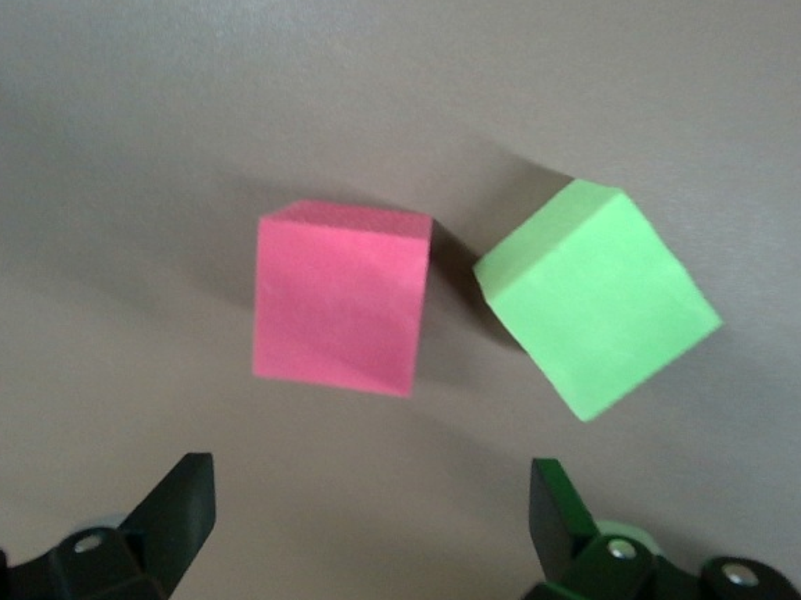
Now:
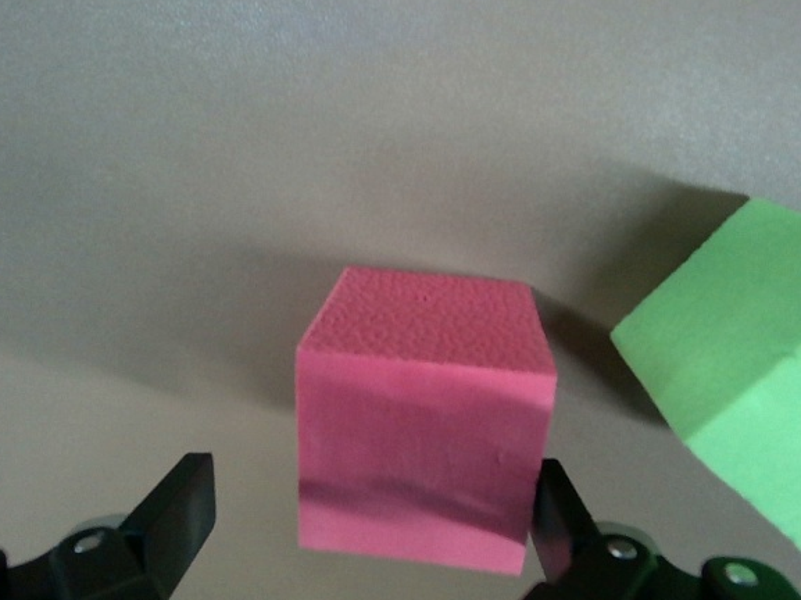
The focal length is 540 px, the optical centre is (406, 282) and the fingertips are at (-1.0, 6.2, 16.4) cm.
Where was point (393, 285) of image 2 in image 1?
[333, 206]
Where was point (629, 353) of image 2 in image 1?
[480, 271]
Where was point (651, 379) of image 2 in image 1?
[486, 280]
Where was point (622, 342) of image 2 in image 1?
[479, 267]
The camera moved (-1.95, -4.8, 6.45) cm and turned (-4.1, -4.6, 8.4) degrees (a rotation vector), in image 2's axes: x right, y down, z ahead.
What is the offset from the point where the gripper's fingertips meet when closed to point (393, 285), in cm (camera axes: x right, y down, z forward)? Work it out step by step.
Same point in image 1: (333, 206)
Lens distortion: small
Without the rotation = (333, 206) rotated by (4.1, 4.6, -8.4) degrees = (363, 175)
Parallax in y = 175 − 285 = -110 px
Pixels from centre = 175 − 282 = -107 px
Depth = (focal length × move down − pixels from centre × move ahead) ÷ parallax = (540 × (-4.8) − (-107) × 6.45) ÷ (-110) = (-2592 − (-690.15)) ÷ (-110) = -1901.85 ÷ (-110) = 17.3 cm
Right of the camera = (x − centre x) × depth ÷ focal length = (393 − 406) × 17.3 ÷ 540 = -0.4 cm
Down from the camera = (y − centre y) × depth ÷ focal length = (285 − 282) × 17.3 ÷ 540 = 0.1 cm
From the fingertips = (right, down, depth) − fingertips = (-0.4, 0.1, 17.3) − (-1.0, 6.2, 16.4) = (0.6, -6.1, 0.9) cm
Would the fingertips close on that exact spot? no
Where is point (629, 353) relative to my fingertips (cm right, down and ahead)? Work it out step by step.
Same point in image 1: (480, 271)
Lens distortion: small
Without the rotation = (480, 271) rotated by (4.1, 4.6, -8.4) degrees = (520, 218)
Parallax in y = 218 − 353 = -135 px
Pixels from centre = 218 − 282 = -64 px
Depth = (focal length × move down − pixels from centre × move ahead) ÷ parallax = (540 × (-4.8) − (-64) × 6.45) ÷ (-135) = (-2592 − (-412.8)) ÷ (-135) = -2179.2 ÷ (-135) = 16.1 cm
Right of the camera = (x − centre x) × depth ÷ focal length = (629 − 406) × 16.1 ÷ 540 = 6.6 cm
Down from the camera = (y − centre y) × depth ÷ focal length = (353 − 282) × 16.1 ÷ 540 = 2.1 cm
From the fingertips = (right, down, depth) − fingertips = (6.6, 2.1, 16.1) − (-1.0, 6.2, 16.4) = (7.6, -4.1, -0.3) cm
Would the fingertips close on that exact spot? no
